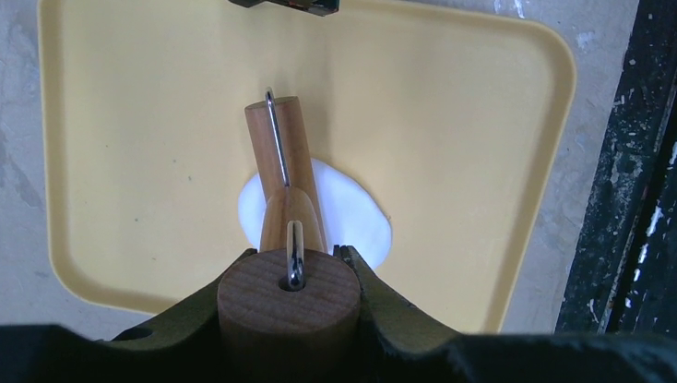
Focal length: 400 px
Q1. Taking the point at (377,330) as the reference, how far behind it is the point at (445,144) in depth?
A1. 16.3 cm

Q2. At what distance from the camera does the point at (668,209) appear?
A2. 24.5 cm

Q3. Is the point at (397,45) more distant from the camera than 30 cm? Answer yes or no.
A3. no

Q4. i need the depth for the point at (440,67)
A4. 23.0 cm

